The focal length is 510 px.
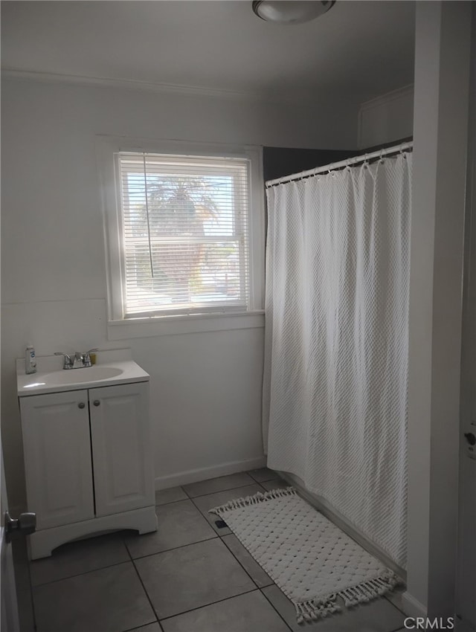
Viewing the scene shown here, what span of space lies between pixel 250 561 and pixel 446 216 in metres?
1.80

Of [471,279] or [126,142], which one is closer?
[471,279]

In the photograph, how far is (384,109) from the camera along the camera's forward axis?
325 cm

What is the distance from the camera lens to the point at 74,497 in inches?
100

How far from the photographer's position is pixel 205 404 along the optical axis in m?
3.30

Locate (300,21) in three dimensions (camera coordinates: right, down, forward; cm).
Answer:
(25, -120, 208)

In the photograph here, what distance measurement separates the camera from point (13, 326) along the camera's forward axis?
2760 mm

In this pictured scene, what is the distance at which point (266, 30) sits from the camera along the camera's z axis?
225 centimetres

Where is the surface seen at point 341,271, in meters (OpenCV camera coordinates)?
(0.51, -0.22, 2.53)

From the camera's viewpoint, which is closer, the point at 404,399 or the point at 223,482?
the point at 404,399

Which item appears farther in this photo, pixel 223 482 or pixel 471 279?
pixel 223 482

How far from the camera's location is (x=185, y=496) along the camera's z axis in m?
3.12

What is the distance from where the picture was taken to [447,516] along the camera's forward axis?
193 cm

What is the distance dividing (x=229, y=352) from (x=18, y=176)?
1611 millimetres

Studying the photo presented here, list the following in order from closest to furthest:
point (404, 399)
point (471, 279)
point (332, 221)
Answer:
point (471, 279) → point (404, 399) → point (332, 221)

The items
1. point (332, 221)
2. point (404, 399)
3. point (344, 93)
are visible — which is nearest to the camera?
point (404, 399)

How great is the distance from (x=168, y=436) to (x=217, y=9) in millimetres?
2344

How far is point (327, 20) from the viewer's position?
2162mm

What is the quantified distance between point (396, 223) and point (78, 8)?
1552mm

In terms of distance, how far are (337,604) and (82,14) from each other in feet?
8.67

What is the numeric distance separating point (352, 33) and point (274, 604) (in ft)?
8.30

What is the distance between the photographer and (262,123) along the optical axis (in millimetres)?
3262

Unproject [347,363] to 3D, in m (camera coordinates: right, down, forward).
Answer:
(0.55, 0.24, 2.56)
